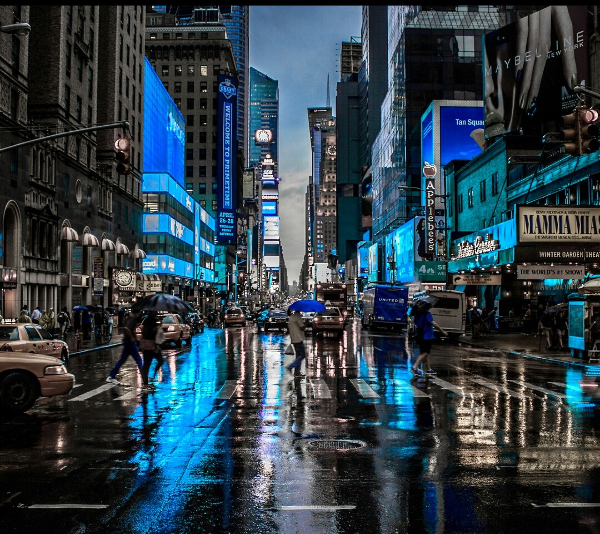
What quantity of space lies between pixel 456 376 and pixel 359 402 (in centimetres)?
616

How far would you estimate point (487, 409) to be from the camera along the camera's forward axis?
13094mm

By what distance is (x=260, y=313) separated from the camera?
58.9 m

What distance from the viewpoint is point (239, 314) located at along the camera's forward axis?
63531 millimetres

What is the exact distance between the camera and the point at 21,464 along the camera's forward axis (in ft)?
28.1

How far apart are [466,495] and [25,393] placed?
8877mm

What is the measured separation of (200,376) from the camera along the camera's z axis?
19.3 metres

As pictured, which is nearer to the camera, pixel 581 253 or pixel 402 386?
pixel 402 386

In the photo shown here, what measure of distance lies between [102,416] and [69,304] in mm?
39464

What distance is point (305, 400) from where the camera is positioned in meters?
14.4

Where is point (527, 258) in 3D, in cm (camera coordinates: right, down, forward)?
(1165, -41, 3388)

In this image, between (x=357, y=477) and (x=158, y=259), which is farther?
(x=158, y=259)

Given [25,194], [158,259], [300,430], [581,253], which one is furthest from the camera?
[158,259]

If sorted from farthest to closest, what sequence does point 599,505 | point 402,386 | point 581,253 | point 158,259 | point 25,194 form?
point 158,259 → point 25,194 → point 581,253 → point 402,386 → point 599,505

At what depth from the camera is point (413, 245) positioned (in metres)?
79.6

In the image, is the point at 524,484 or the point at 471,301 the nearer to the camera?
the point at 524,484

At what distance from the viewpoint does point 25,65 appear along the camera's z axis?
3994 centimetres

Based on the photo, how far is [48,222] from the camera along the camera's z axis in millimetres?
44844

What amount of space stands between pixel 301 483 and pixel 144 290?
50.8 m

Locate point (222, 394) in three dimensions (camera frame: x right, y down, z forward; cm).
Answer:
(-182, 298, 1547)

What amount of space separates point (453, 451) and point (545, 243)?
86.6 feet

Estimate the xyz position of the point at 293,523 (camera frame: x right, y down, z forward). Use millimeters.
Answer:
(-58, 2383, 6152)

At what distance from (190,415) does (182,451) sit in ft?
10.5
